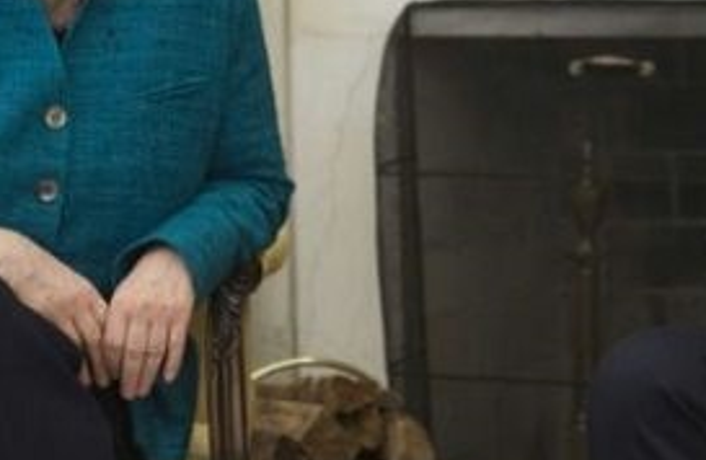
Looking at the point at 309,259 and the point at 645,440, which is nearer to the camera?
the point at 645,440

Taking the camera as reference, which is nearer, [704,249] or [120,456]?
[120,456]

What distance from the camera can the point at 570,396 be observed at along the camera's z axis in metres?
4.27

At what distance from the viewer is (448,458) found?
4320mm

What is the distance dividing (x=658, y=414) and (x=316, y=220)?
5.97 ft

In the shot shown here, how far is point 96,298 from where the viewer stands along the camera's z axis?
2.73 m

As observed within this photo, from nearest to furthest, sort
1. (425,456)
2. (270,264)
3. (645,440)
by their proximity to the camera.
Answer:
(645,440)
(270,264)
(425,456)

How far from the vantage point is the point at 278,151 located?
2.95 m

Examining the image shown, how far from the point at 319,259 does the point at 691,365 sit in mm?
1801

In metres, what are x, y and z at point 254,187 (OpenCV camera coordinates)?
(-0.09, -0.04, 2.91)

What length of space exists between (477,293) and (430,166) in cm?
19

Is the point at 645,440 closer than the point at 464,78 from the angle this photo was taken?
Yes

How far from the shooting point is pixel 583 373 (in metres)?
4.20

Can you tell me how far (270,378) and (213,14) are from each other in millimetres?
1294

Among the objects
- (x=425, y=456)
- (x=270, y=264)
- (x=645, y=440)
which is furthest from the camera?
(x=425, y=456)

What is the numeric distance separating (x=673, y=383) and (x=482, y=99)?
1.75 m

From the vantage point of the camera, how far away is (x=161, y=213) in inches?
113

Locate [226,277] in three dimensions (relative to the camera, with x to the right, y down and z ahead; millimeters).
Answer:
(-114, 43, 2834)

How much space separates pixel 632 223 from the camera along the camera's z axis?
4219 mm

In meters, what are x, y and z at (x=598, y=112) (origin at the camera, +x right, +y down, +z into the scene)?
(0.33, -0.16, 4.21)

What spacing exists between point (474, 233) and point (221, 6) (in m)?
1.44

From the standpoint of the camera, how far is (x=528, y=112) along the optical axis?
4261mm

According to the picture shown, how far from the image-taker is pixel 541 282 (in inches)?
169
